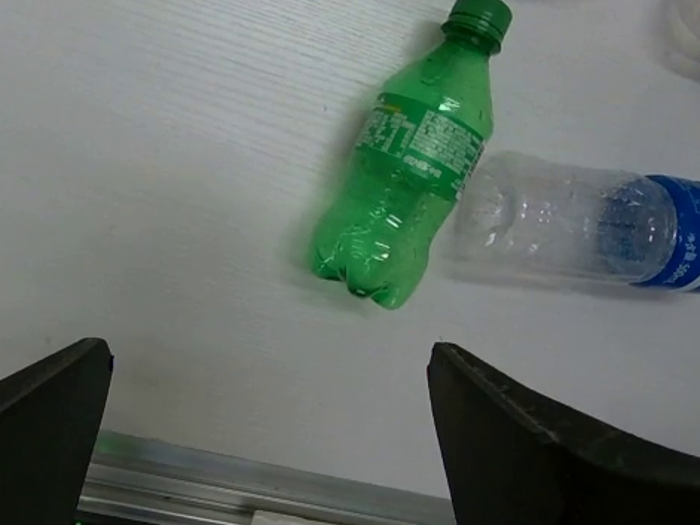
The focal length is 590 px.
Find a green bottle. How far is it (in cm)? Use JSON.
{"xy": [419, 147], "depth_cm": 27.5}
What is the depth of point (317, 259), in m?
0.300
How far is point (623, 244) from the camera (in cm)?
31.8
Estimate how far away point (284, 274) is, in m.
0.335
